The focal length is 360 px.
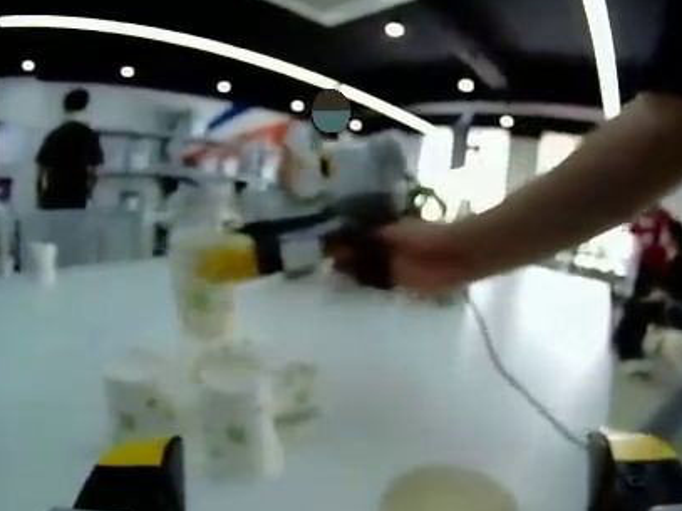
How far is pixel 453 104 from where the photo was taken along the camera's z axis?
4.982 m

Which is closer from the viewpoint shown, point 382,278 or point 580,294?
point 382,278

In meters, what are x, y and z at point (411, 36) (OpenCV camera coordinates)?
(0.691, -2.399, 3.298)

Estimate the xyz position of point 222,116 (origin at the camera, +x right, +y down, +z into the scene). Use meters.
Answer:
(-1.875, -2.172, 5.061)

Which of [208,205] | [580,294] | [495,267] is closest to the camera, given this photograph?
[495,267]

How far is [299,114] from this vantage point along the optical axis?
19.529 ft

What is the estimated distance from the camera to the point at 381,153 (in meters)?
0.283

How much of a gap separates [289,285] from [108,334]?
19.02 inches

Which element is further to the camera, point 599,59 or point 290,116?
point 290,116

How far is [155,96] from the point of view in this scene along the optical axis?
4.317 meters

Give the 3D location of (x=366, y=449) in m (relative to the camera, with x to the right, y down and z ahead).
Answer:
(0.020, 0.178, 0.294)

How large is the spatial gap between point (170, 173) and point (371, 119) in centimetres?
331.0

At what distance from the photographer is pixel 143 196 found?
14.270 feet

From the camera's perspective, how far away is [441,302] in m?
0.825

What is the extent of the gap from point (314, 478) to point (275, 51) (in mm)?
4742

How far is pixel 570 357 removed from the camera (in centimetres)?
52.9

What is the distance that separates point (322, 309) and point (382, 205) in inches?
17.77

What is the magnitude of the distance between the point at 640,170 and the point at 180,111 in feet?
18.189

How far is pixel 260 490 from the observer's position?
23.0cm

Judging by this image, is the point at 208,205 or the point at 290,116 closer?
the point at 208,205

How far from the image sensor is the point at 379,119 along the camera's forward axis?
18.614 feet

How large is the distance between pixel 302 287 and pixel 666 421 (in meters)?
0.789

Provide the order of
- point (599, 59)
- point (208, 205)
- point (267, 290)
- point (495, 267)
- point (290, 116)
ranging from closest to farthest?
point (495, 267), point (267, 290), point (599, 59), point (208, 205), point (290, 116)
